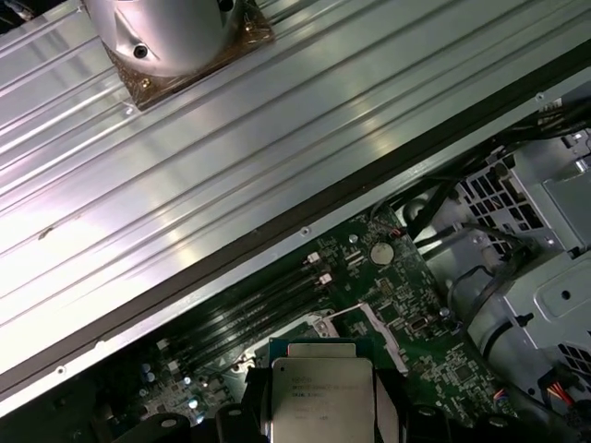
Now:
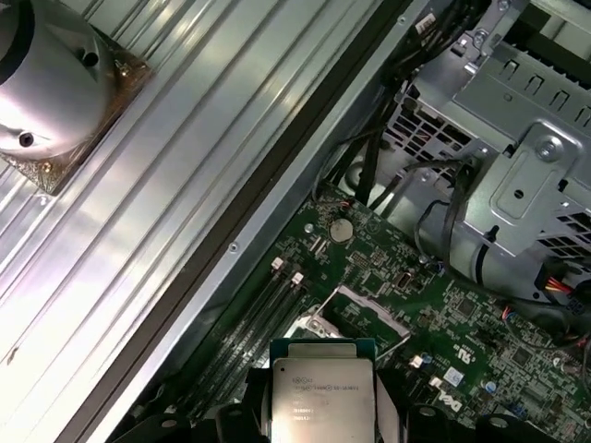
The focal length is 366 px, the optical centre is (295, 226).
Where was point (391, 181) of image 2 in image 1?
[444, 229]
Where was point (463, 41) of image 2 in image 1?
[577, 135]
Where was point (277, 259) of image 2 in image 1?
[315, 254]
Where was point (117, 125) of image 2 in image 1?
[221, 72]
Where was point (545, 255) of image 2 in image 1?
[556, 359]
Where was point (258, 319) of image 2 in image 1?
[272, 299]
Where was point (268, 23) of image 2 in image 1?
[394, 38]
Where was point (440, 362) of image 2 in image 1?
hidden
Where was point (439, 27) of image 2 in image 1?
[563, 114]
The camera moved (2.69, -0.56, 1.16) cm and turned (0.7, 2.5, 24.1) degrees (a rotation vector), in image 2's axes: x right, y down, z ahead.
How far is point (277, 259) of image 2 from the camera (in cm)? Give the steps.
Same point in image 1: (315, 254)
Lens distortion: small
Corrected for the turn = (315, 254) rotated by (-0.7, -2.5, -24.1) degrees = (310, 251)
Parallax in x = 310 - 277 = 33 px
Pixels from centre = 310 - 295 = 15 px
Depth = (focal length * move right - pixels from centre * move ahead) / parallax = (366 * 2.69 - 15 * 1.16) / 33 = (984.54 - 17.4) / 33 = 967.14 / 33 = 29.3 cm
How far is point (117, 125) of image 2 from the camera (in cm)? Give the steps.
Same point in image 1: (221, 72)
Lens distortion: small
Corrected for the turn = (221, 72) rotated by (-0.7, -2.5, -24.1) degrees = (149, 122)
Parallax in x = 149 - 117 = 32 px
Pixels from centre = 149 - 295 = -146 px
Depth = (focal length * move right - pixels from centre * move ahead) / parallax = (366 * 2.69 - (-146) * 1.16) / 32 = (984.54 - (-169.36)) / 32 = 1153.9 / 32 = 36.1 cm
